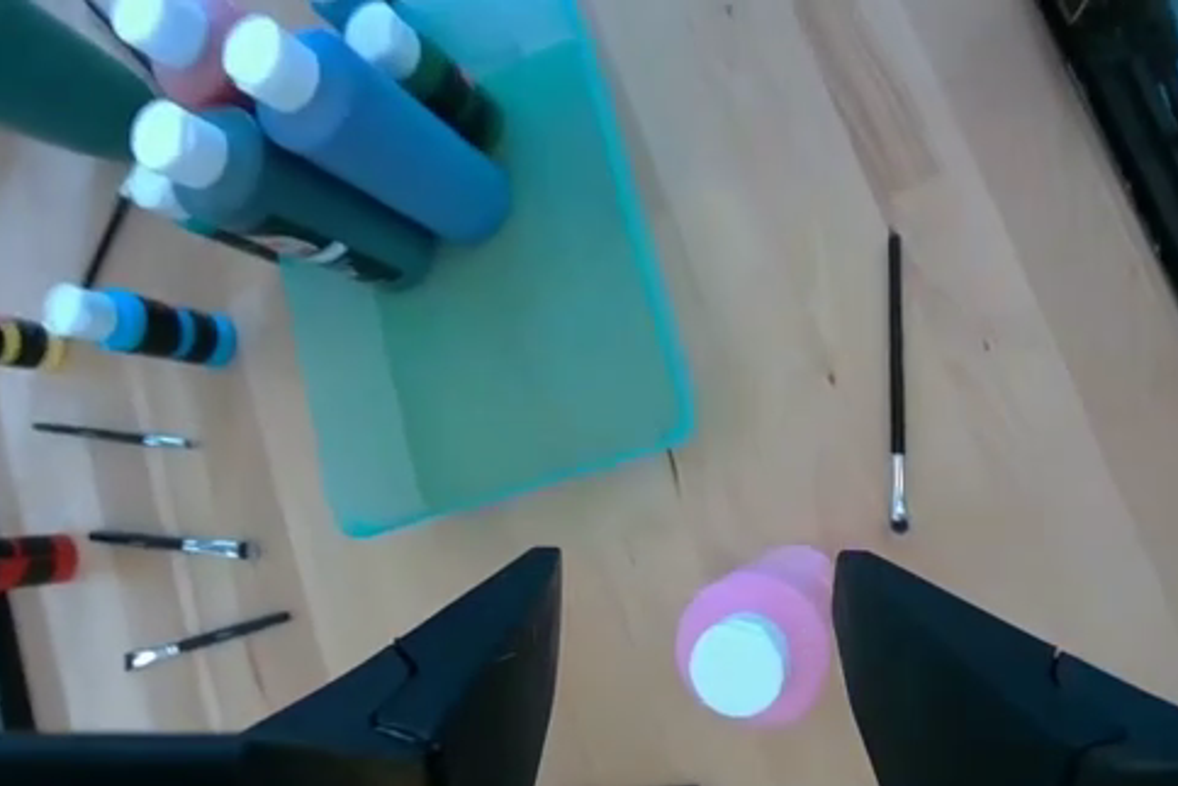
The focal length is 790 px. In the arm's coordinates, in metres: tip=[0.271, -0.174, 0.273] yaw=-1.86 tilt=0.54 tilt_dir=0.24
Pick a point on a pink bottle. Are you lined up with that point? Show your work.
Pink bottle: at (753, 636)
Going straight down, the gripper lands at: (820, 550)
Offset right in the image ~ -0.009 m
Offset up in the image ~ -0.022 m
Image right, in the arm's axes = (cos(yaw), sin(yaw)) = (cos(-1.86), sin(-1.86)) = (-0.285, -0.958)
Image up, in the arm's axes = (-sin(yaw), cos(yaw)) = (0.958, -0.285)
Move = offset right * image right + offset up * image up = -0.009 * (-0.285, -0.958) + (-0.022) * (0.958, -0.285) = (-0.019, 0.015) m
Goal = tip + move = (0.271, -0.174) + (-0.019, 0.015) = (0.252, -0.159) m
Distance to move = sqrt((-0.019)**2 + 0.015**2) = 0.024 m
Lined up (within 0.02 m)? 0.024 >= 0.02, so no
